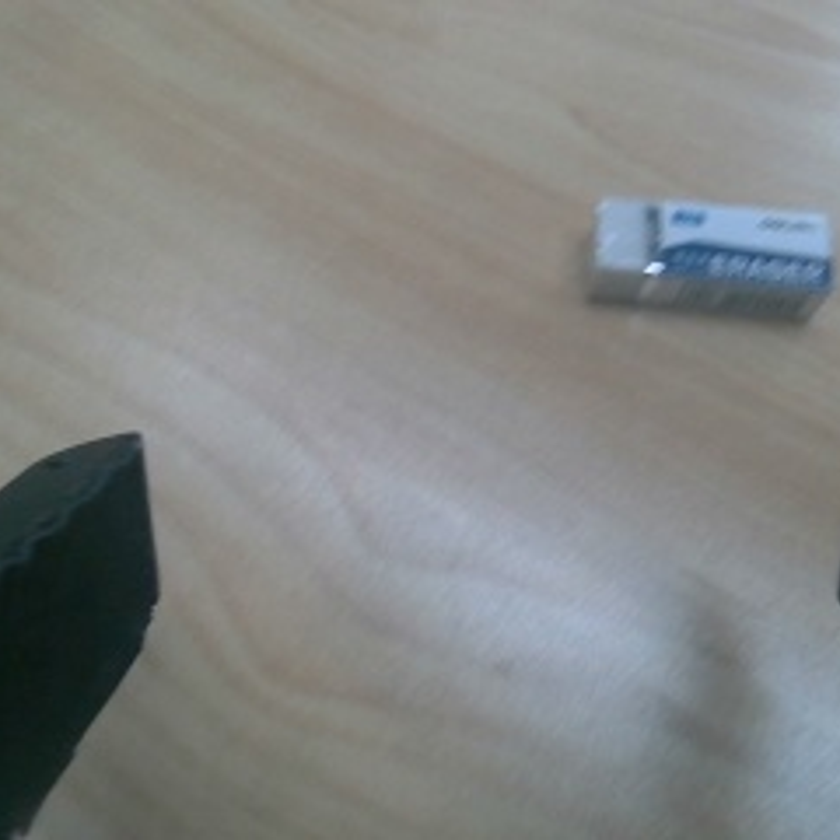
breadth of the small white eraser at x=715, y=257 (mm):
19
the small white eraser at x=715, y=257 observed depth (mm):
141
est. length of the small white eraser at x=715, y=257 (mm):
43
